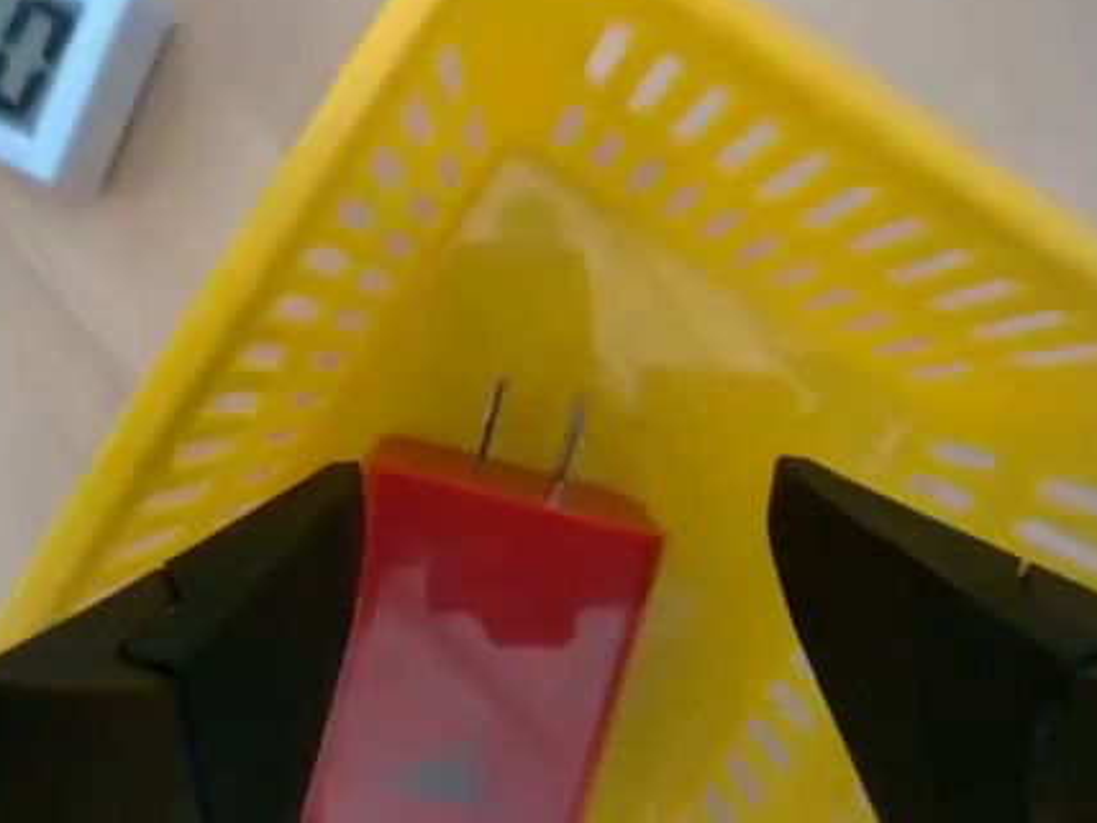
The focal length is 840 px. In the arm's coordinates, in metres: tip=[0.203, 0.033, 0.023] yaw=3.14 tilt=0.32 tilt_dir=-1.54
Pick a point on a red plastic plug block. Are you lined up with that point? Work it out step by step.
Red plastic plug block: pixel (511, 565)
Going straight down, the gripper lands at: (568, 471)
Offset right in the image: about -0.009 m
Offset up in the image: about -0.011 m
Image right, in the arm's axes = (cos(yaw), sin(yaw)) = (cos(3.14), sin(3.14)) = (-1.000, 0.002)
Image up, in the arm's axes = (-sin(yaw), cos(yaw)) = (-0.002, -1.000)
Move = offset right * image right + offset up * image up = -0.009 * (-1.000, 0.002) + (-0.011) * (-0.002, -1.000) = (0.009, 0.011) m
New position = tip + move = (0.203, 0.033) + (0.009, 0.011) = (0.212, 0.044) m
Distance to move = sqrt(0.009^2 + 0.011^2) = 0.014 m
Lined up (within 0.02 m)? 0.014 < 0.02, so yes
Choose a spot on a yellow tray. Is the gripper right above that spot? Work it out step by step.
Yellow tray: pixel (608, 203)
Going straight down, the gripper lands at: (568, 471)
Offset right in the image: about 0.008 m
Offset up in the image: about 0.043 m
Image right, in the arm's axes = (cos(yaw), sin(yaw)) = (cos(3.14), sin(3.14)) = (-1.000, 0.002)
Image up, in the arm's axes = (-sin(yaw), cos(yaw)) = (-0.002, -1.000)
Move = offset right * image right + offset up * image up = 0.008 * (-1.000, 0.002) + 0.043 * (-0.002, -1.000) = (-0.008, -0.043) m
New position = tip + move = (0.203, 0.033) + (-0.008, -0.043) = (0.195, -0.010) m
Distance to move = sqrt((-0.008)^2 + (-0.043)^2) = 0.044 m
Lined up (within 0.02 m)? 0.044 >= 0.02, so no
